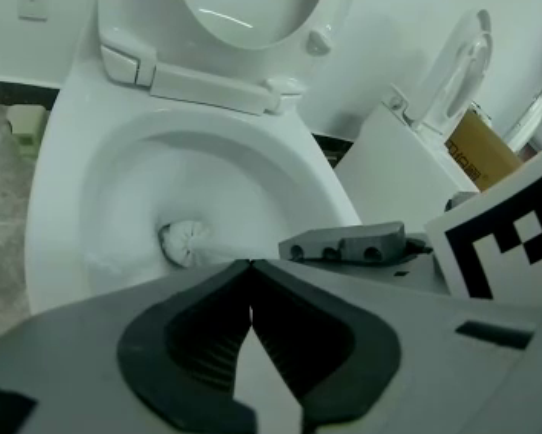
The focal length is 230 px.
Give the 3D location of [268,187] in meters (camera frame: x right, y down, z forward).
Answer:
(-0.004, -0.049, 0.397)

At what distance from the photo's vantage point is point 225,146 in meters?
0.353

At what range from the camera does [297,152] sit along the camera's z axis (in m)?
0.337

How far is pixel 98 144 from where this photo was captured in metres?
0.173

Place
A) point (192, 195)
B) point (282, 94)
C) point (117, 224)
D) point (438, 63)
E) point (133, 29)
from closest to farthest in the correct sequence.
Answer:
point (133, 29) < point (117, 224) < point (282, 94) < point (192, 195) < point (438, 63)

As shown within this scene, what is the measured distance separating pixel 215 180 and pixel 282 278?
33.8cm

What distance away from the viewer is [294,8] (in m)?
0.253

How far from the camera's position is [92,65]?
202 millimetres

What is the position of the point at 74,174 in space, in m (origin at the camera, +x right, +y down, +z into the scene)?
(-0.159, -0.025, 0.148)

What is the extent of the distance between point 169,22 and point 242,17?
0.383ft

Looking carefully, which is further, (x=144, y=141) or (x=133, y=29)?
(x=144, y=141)

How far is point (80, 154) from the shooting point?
0.517 feet

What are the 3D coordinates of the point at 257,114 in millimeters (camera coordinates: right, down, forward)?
(-19, -158, 333)

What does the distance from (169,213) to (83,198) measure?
10.44 inches

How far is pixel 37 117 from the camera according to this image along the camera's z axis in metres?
0.397

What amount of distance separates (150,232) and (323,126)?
0.971 metres

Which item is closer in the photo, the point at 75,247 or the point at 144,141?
the point at 75,247

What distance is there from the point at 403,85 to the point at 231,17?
1.137 m

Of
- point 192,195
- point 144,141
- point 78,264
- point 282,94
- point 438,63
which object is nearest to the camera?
point 78,264

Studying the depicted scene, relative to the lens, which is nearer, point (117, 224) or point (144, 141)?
point (144, 141)

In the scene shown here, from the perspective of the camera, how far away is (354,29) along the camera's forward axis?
0.651m

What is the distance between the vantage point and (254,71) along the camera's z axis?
0.945ft

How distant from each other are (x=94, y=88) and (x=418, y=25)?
1206 mm
